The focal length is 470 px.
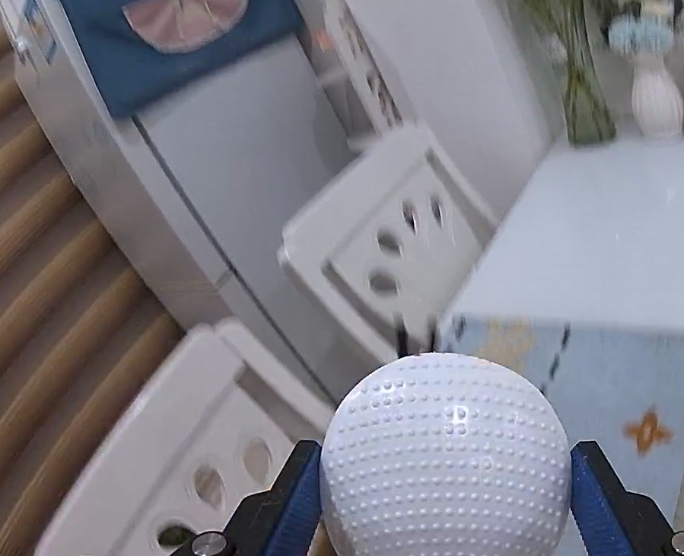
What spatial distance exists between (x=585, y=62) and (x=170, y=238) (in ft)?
2.972

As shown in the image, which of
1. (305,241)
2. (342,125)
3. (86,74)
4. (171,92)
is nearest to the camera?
(305,241)

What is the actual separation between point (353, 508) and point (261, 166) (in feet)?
3.389

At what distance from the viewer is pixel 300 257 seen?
57.3 cm

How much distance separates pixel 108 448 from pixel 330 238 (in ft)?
1.205

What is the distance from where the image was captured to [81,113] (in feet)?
2.849

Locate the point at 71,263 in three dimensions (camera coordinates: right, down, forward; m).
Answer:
(-0.886, -0.072, 1.341)

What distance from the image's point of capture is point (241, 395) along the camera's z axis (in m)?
0.483

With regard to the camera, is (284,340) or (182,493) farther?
(284,340)

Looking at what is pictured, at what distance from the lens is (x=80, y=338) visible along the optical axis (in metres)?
1.354

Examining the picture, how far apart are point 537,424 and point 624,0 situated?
790mm

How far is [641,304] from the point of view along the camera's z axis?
41.7 cm

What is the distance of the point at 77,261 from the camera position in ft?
4.442

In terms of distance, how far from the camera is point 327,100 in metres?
1.186

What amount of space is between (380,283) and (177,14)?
750mm

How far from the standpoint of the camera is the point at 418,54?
30.99 inches

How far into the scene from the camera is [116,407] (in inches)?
55.79

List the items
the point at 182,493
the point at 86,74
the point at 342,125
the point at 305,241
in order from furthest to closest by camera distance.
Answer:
the point at 342,125 > the point at 86,74 > the point at 305,241 > the point at 182,493

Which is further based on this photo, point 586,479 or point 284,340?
point 284,340

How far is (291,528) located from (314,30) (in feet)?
4.036

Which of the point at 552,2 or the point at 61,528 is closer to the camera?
the point at 61,528

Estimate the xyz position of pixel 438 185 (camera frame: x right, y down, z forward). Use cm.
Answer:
(15.6, -15.6, 76.1)

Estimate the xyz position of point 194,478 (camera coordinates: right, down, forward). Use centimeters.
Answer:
(-16.0, 19.7, 43.5)
